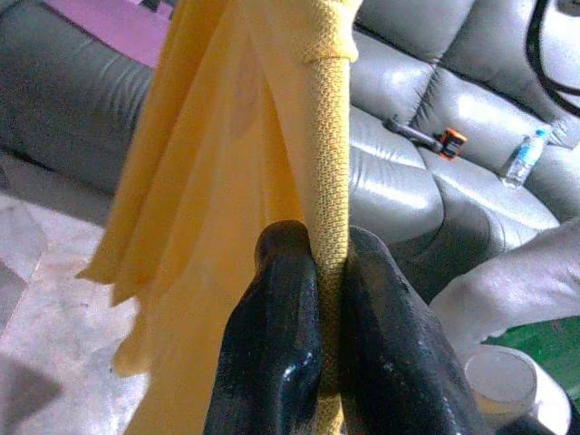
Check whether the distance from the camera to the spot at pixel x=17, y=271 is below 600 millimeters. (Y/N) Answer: N
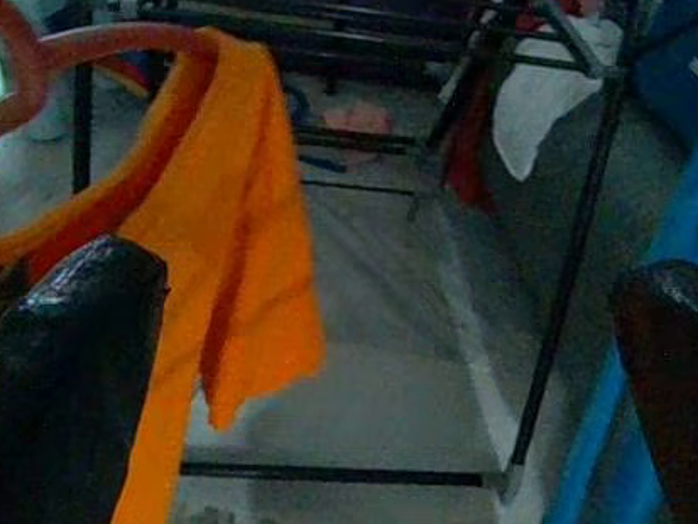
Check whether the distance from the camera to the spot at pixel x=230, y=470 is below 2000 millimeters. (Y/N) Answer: Y
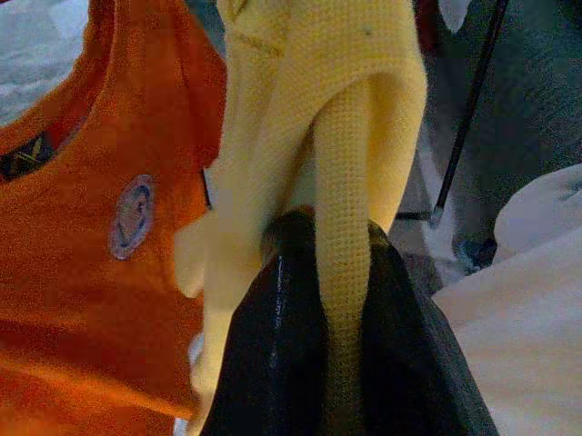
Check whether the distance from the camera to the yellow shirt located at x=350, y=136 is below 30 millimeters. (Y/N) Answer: N
